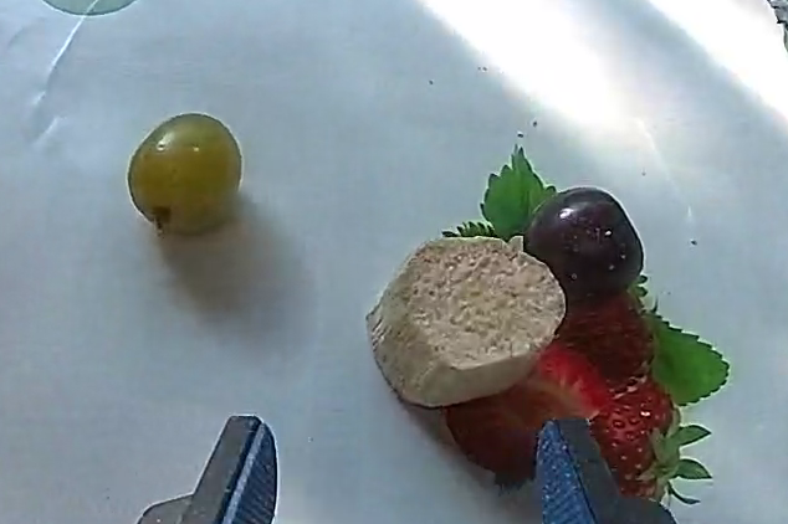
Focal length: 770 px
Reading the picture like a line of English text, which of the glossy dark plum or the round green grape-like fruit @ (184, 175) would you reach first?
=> the round green grape-like fruit
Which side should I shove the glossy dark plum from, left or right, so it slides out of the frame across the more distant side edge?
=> right
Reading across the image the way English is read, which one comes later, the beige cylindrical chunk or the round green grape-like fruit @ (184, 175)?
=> the beige cylindrical chunk
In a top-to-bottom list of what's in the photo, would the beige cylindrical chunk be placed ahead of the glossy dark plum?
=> no
